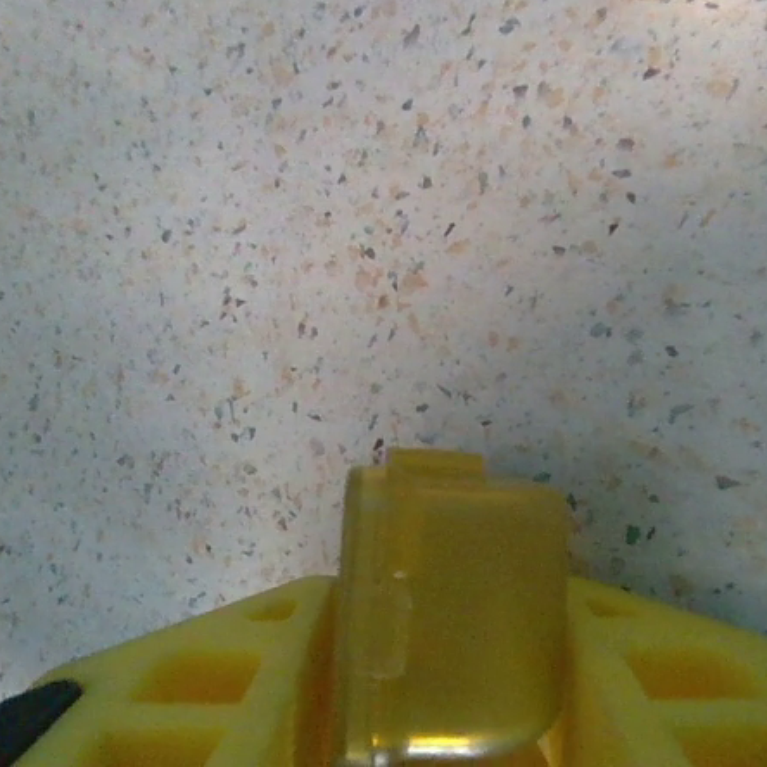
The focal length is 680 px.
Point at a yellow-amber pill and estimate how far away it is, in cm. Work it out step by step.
Pixel: (462, 526)
Edge pixels: (340, 605), (566, 616)
Size in the image = sqrt((566 - 340)**2 + (616 - 605)**2) = 226 px
Real size ~ 2.5 cm
Distance from the camera = focal length * real size / size in the image = 680 * 2.5 / 226 = 7.5 cm
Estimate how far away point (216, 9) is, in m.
0.153
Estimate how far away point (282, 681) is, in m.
0.064
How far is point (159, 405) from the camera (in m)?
0.147
